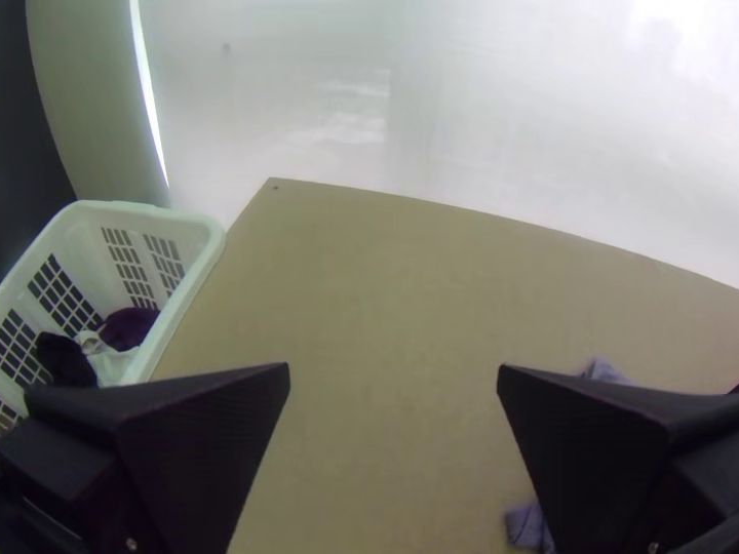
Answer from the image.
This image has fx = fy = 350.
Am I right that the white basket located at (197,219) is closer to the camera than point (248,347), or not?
no

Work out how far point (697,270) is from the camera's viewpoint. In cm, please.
Maybe 52.0 cm.

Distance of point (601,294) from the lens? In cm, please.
The depth is 37.9 cm.

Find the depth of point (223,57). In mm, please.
Roughly 492 mm from the viewpoint.

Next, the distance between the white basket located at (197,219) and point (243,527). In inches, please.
About 14.4 in, straight-line.

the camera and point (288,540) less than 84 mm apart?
no

